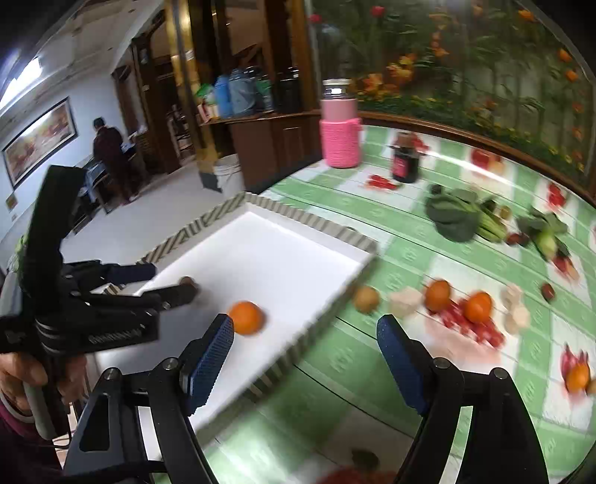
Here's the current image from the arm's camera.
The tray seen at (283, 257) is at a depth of 27 cm.
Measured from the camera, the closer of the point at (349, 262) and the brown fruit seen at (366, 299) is the brown fruit seen at (366, 299).
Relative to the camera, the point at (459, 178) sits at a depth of 38 cm.
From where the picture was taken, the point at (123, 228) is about 197 cm away.
